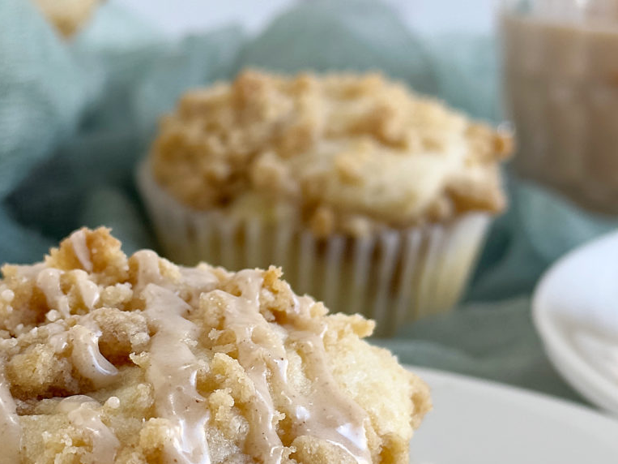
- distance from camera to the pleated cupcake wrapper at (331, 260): 0.29 m
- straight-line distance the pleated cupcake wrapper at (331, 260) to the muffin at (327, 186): 0.02 m
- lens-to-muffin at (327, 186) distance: 0.28 m
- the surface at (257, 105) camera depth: 0.30 m
